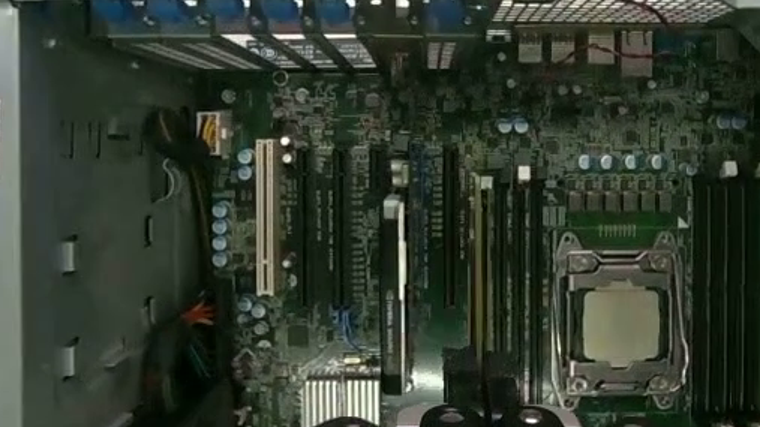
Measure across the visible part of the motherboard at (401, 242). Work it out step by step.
Physical size ≈ 30.6 cm
Opposite edges: (212, 246), (752, 236)
Apparent size = √((752 - 212)² + (246 - 236)²) = 540 px
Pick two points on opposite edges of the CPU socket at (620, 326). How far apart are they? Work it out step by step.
Physical size ≈ 8.2 cm
Opposite edges: (620, 250), (620, 394)
Apparent size = 394 - 250 = 144 px
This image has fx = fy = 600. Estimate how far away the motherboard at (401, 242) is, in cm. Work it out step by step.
Depth = focal length × physical size / apparent size = 600 × 30.6 / 540 = 34.0 cm
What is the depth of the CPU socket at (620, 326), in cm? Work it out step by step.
Depth = focal length × physical size / apparent size = 600 × 8.2 / 144 = 34.2 cm
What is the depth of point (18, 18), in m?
0.188
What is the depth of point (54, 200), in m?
0.208
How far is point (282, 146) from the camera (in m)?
0.332
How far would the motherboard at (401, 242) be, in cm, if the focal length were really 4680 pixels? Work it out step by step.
Depth = focal length × physical size / apparent size = 4680 × 30.6 / 540 = 265.2 cm
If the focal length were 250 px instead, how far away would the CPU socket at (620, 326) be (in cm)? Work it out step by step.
Depth = focal length × physical size / apparent size = 250 × 8.2 / 144 = 14.2 cm
